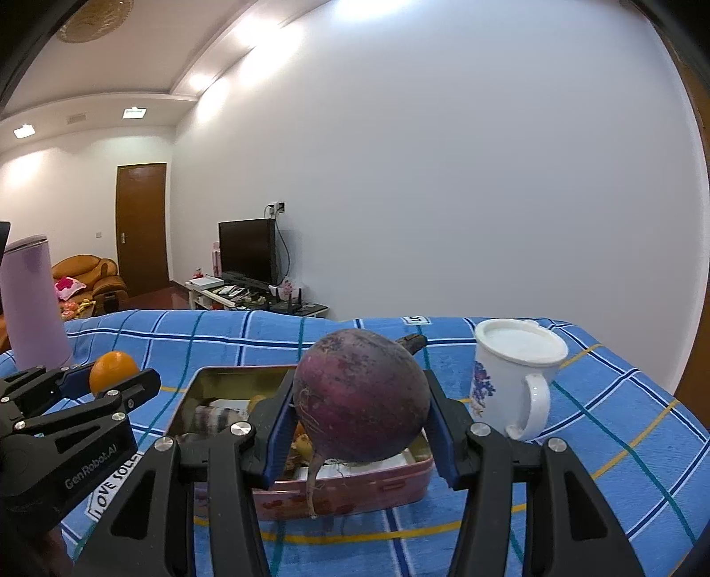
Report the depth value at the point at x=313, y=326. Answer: It's roughly 14.0 in from the lens.
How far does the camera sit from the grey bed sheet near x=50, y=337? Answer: I'd need a view that shows the grey bed sheet, and this one doesn't.
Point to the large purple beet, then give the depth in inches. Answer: x=361, y=395, 3.1 in
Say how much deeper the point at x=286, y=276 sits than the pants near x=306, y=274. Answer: No pants in view, so I can't say.
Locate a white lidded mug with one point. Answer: x=514, y=377
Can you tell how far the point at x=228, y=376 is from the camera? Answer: Its depth is about 10.3 in.
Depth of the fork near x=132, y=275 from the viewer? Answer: I don't see the fork anywhere in the frame.
